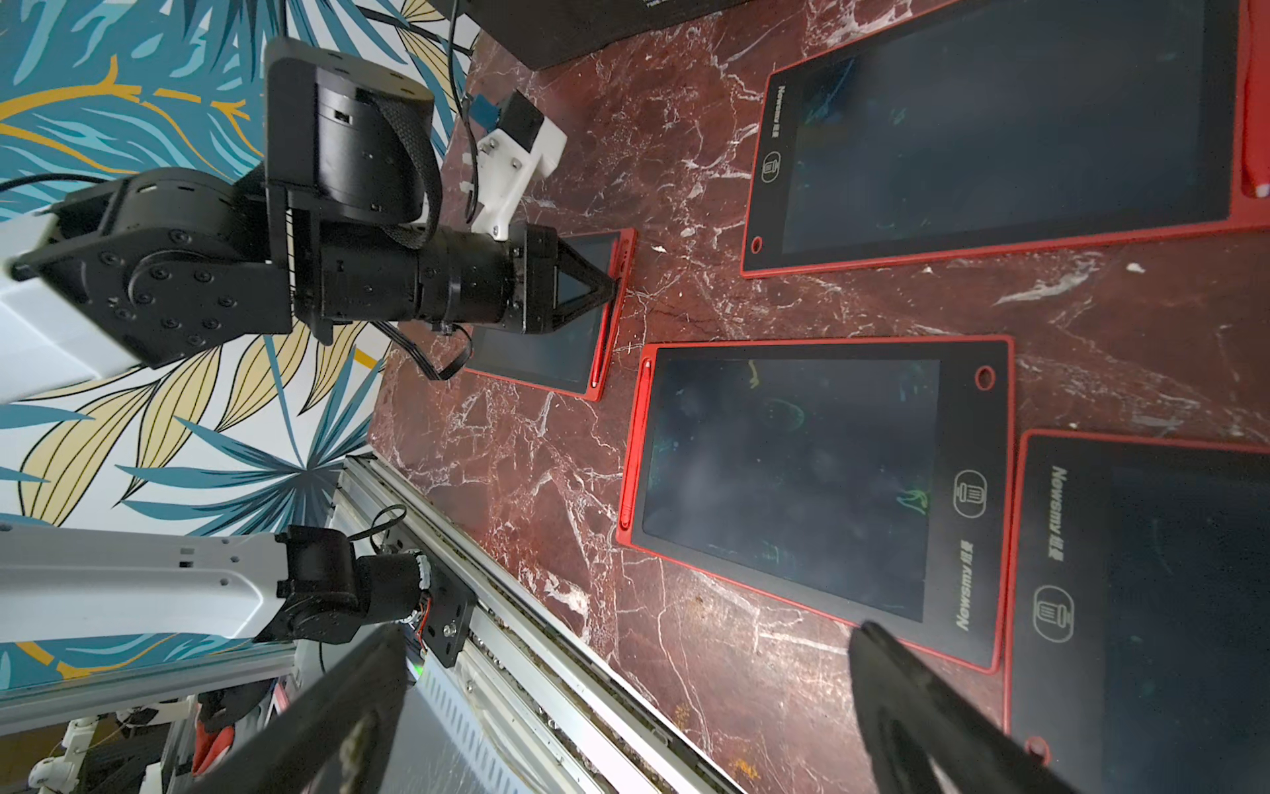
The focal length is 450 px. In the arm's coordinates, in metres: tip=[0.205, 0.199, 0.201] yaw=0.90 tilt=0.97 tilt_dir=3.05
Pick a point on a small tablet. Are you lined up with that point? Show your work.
Small tablet: at (817, 478)
Where the gripper would land if lowered straight down: (846, 584)
Error right in the image ≈ -0.008 m
Error up in the image ≈ 0.052 m
Image right, in the arm's axes = (cos(yaw), sin(yaw)) = (cos(0.90), sin(0.90)) = (0.622, 0.783)
Image up, in the arm's axes = (-sin(yaw), cos(yaw)) = (-0.783, 0.622)
Move = error right · image right + error up · image up = -0.008 · (0.622, 0.783) + 0.052 · (-0.783, 0.622) = (-0.046, 0.026) m
Target = tip + move = (0.205, 0.199) + (-0.046, 0.026) = (0.159, 0.225) m
Distance to move = √((-0.046)² + 0.026²) = 0.053 m
Lined up (within 0.02 m)? 0.053 ≥ 0.02, so no
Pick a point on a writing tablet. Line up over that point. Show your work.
Writing tablet: at (1007, 125)
Where the gripper would land if lowered straight down: (846, 584)
Error right in the image ≈ 0.105 m
Error up in the image ≈ 0.209 m
Image right, in the arm's axes = (cos(yaw), sin(yaw)) = (cos(0.90), sin(0.90)) = (0.622, 0.783)
Image up, in the arm's axes = (-sin(yaw), cos(yaw)) = (-0.783, 0.622)
Move = error right · image right + error up · image up = 0.105 · (0.622, 0.783) + 0.209 · (-0.783, 0.622) = (-0.098, 0.212) m
Target = tip + move = (0.205, 0.199) + (-0.098, 0.212) = (0.107, 0.411) m
Distance to move = √((-0.098)² + 0.212²) = 0.234 m
Already lined up (within 0.02 m)? 0.234 ≥ 0.02, so no
